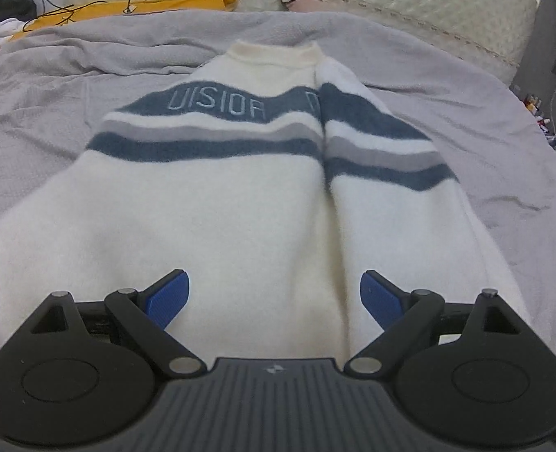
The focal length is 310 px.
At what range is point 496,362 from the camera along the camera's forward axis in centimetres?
5.3

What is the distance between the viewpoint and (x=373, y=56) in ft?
1.962

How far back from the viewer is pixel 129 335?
7.3 centimetres

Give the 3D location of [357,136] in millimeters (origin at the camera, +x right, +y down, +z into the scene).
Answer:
(95, -106, 348)

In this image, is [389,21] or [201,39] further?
[389,21]

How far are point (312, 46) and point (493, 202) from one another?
1.434ft

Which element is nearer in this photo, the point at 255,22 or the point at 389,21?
the point at 255,22

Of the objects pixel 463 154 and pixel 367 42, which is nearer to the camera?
pixel 463 154

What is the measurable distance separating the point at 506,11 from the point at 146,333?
1.383 metres

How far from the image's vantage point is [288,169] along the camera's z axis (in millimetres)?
288

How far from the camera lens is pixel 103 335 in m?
0.085

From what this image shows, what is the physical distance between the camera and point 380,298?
119 mm

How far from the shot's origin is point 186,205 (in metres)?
0.248

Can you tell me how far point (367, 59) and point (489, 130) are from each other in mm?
345

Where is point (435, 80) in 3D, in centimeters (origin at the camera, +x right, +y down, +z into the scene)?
(39.7, -35.6, 63.6)

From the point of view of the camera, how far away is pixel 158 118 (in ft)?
1.075

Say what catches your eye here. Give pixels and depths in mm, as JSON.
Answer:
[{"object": "striped sweater", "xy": [236, 208], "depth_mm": 249}]

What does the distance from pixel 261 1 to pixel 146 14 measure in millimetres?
399
